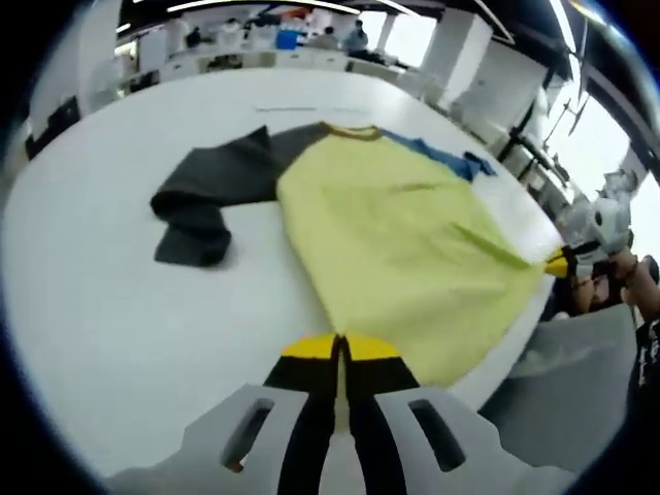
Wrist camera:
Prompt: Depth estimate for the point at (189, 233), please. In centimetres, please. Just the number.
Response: 18.2

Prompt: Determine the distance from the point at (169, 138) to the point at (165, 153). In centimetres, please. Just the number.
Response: 5.7

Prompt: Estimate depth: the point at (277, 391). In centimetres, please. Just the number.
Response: 6.2

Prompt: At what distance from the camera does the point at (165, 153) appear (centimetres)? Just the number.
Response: 24.9

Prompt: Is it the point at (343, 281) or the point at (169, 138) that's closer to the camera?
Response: point at (343, 281)

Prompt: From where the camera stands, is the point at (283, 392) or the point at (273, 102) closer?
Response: point at (283, 392)

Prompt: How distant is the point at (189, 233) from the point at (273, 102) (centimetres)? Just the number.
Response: 38.7

